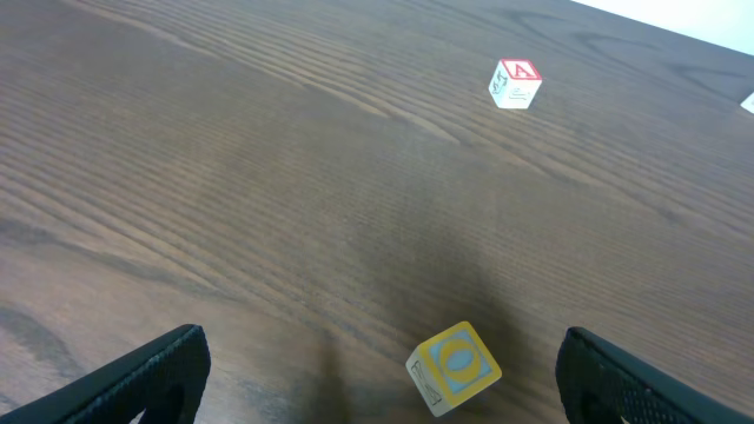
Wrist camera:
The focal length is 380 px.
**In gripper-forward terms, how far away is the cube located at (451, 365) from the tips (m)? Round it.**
Roughly 0.05 metres.

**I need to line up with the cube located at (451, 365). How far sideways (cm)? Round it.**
Approximately 3 centimetres to the right.

